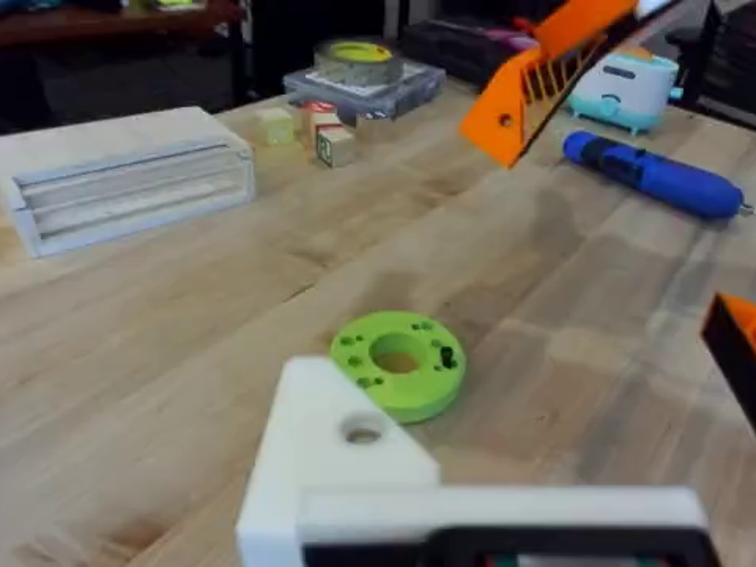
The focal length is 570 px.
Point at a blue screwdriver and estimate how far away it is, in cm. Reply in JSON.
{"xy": [690, 188], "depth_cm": 60.2}
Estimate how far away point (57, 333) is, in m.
0.378
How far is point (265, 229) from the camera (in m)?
0.503
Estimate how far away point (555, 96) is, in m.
0.309
